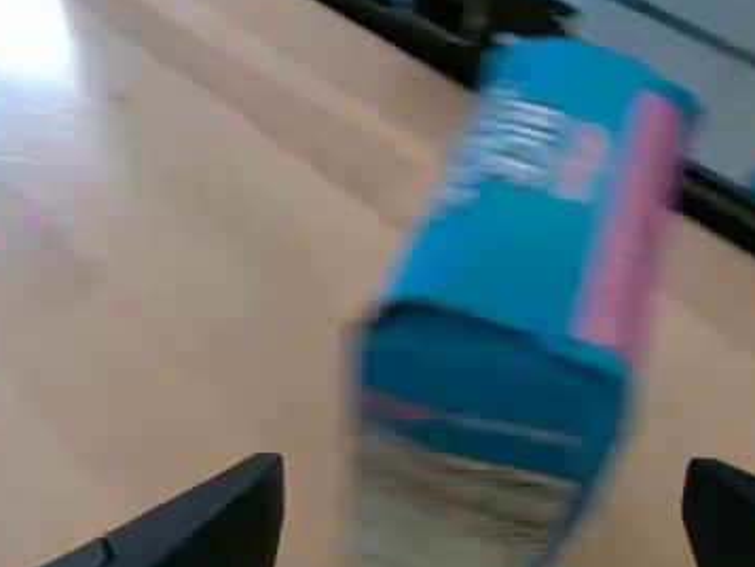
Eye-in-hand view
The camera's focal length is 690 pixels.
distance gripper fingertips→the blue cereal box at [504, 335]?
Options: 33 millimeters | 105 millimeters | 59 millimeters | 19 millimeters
33 millimeters

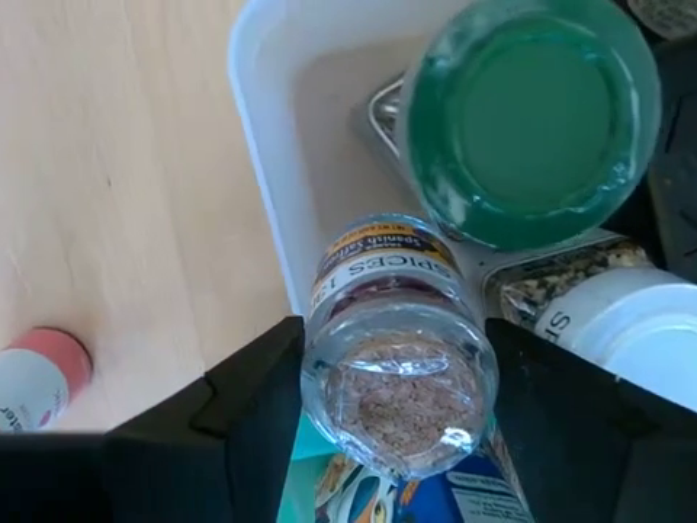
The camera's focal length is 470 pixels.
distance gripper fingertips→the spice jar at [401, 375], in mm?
23 millimeters.

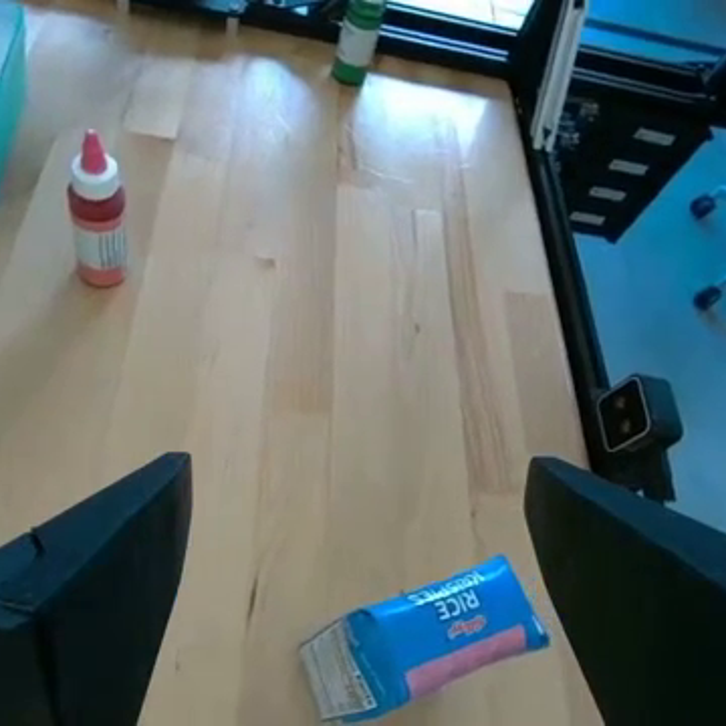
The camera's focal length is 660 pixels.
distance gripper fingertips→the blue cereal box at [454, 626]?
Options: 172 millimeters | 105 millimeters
172 millimeters

